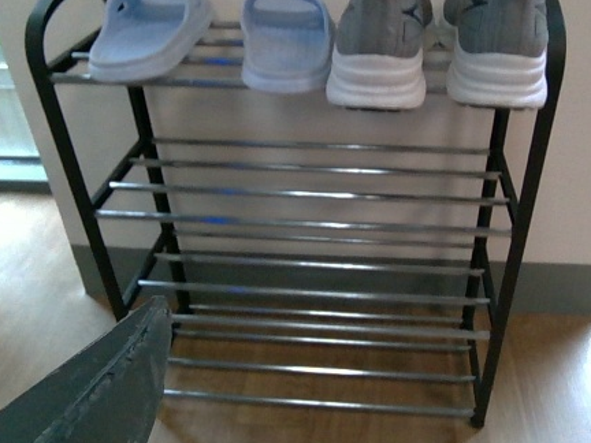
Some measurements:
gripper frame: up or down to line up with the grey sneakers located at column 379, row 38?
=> down
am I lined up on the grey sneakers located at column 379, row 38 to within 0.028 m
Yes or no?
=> no
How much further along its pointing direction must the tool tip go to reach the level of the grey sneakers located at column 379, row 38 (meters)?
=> 0.400 m
